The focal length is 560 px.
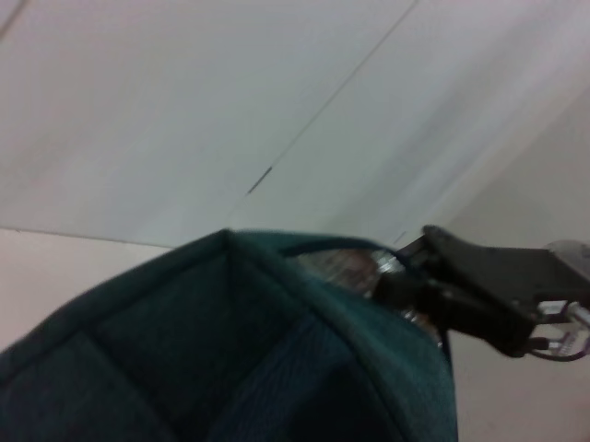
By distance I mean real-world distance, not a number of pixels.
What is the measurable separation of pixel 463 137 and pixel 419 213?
252mm

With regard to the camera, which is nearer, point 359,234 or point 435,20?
point 435,20

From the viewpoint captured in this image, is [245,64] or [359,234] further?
[359,234]

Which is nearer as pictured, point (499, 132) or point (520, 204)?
point (499, 132)

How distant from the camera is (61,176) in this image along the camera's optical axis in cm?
45.2

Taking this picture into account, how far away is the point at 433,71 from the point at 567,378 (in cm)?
106.6

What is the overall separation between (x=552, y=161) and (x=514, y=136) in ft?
0.87

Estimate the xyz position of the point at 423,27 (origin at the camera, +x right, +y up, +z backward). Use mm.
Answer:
(157, 229, -663)

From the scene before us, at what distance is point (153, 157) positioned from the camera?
510mm

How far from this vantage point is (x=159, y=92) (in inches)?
17.91

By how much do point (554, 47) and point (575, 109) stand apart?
57.1 cm

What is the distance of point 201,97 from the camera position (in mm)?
492

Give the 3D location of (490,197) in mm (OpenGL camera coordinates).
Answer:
(566, 71, -1590)

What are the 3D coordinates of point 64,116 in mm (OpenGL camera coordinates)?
(-163, 77, -410)

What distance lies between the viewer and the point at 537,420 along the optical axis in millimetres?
1485

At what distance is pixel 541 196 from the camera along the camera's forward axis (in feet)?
5.14

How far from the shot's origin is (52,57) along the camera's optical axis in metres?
0.37

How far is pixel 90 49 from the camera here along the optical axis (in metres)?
0.38

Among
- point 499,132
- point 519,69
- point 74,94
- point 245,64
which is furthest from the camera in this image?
point 499,132

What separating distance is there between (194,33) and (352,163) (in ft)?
1.39

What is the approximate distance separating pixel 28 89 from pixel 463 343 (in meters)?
1.38

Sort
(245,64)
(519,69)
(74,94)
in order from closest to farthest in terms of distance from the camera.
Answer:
(74,94) → (245,64) → (519,69)

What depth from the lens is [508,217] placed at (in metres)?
1.58
